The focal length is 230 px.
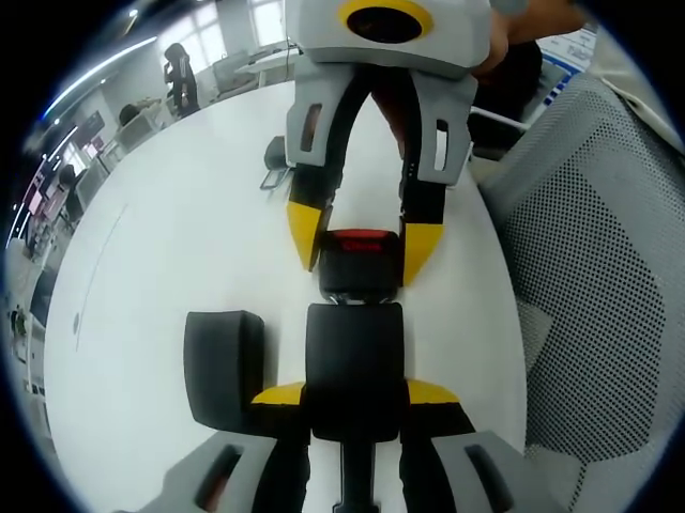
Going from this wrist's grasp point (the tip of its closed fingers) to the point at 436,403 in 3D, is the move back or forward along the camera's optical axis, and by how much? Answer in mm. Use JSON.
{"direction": "back", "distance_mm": 36}

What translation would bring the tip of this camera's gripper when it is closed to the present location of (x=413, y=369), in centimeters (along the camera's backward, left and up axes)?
(-1.5, -3.4, -0.2)

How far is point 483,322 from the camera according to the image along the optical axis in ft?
0.464

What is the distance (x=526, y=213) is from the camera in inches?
6.40

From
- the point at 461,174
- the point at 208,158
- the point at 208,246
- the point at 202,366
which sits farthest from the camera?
the point at 208,158

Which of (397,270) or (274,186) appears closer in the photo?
(397,270)

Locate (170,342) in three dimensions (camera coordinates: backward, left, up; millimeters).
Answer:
(-139, 153, -58)

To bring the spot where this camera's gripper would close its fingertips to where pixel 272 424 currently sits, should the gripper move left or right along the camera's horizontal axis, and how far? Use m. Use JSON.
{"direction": "left", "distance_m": 0.033}

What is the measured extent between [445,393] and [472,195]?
193mm

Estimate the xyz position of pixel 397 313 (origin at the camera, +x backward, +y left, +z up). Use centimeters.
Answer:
(-12.0, -2.4, -2.2)

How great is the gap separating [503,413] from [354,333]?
12.1 centimetres

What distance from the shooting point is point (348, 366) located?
102 mm

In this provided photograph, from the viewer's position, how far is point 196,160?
0.264 m

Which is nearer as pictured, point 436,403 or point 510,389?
point 436,403

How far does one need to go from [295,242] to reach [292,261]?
1.19 inches

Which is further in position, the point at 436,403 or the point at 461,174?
the point at 461,174

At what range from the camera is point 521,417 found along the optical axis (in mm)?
105

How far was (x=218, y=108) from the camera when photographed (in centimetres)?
41.1

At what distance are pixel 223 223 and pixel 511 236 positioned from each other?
11.00 inches

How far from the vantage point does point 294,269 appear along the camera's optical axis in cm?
16.5

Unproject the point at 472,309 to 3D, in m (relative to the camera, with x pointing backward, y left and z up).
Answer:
(-0.147, -0.085, -0.026)

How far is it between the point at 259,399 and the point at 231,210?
186 mm

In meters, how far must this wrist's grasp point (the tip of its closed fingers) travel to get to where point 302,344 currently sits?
0.046

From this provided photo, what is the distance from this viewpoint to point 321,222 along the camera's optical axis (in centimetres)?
13.7

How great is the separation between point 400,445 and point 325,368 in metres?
0.073

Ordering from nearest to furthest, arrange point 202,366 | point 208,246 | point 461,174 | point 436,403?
point 436,403
point 202,366
point 208,246
point 461,174

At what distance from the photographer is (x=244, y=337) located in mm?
118
